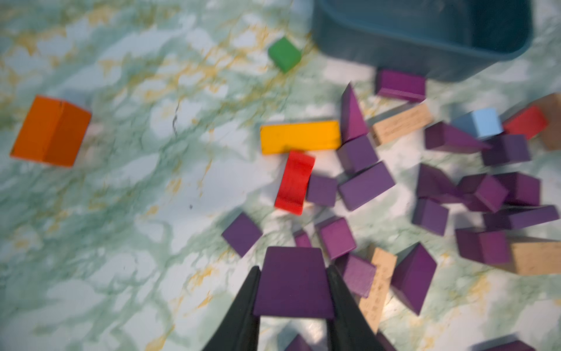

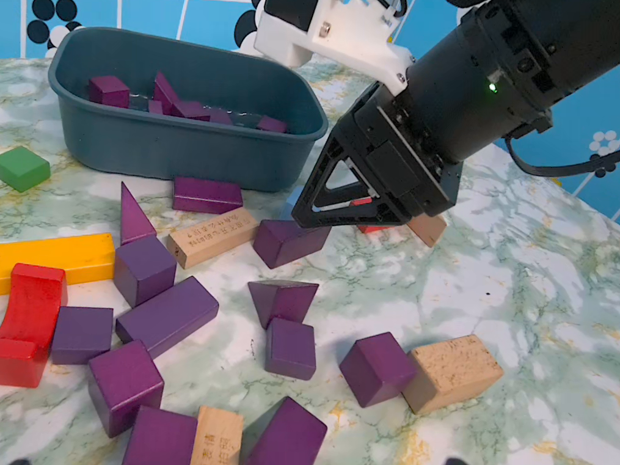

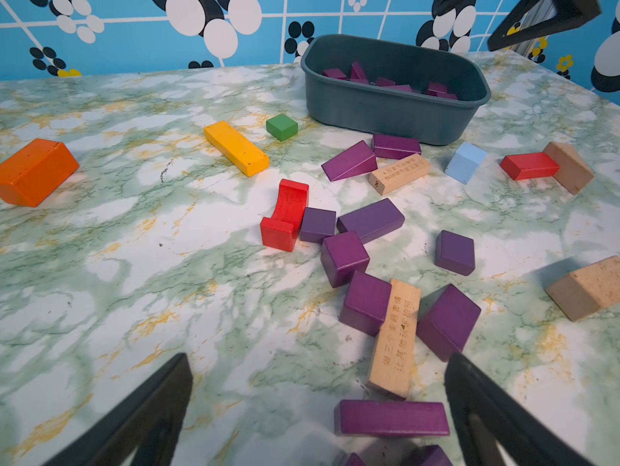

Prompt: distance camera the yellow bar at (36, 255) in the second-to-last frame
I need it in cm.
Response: ~23.5 centimetres

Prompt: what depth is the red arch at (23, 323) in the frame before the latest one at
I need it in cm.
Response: ~20.2 centimetres

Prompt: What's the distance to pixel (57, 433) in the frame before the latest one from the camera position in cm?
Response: ~18.4 centimetres

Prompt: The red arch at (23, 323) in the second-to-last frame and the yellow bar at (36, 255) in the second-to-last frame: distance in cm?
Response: ~5.0 centimetres

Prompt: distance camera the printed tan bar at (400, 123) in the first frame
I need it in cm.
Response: ~23.5 centimetres

